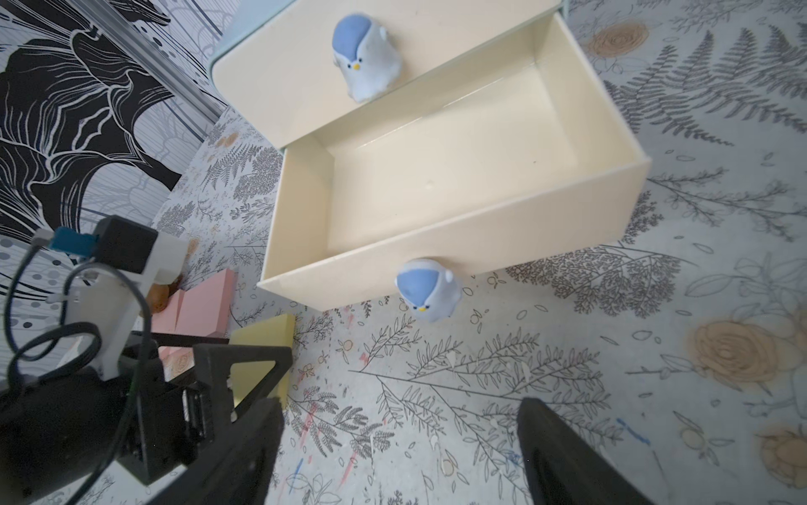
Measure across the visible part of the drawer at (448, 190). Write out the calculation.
True span ≈ 17.0 cm
Edge pixels: (259, 282), (616, 109)
Span in the image = √((616 − 259)² + (282 − 109)²) = 397 px
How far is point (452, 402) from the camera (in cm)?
17.8
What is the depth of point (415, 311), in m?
0.129
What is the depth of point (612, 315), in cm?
16.0
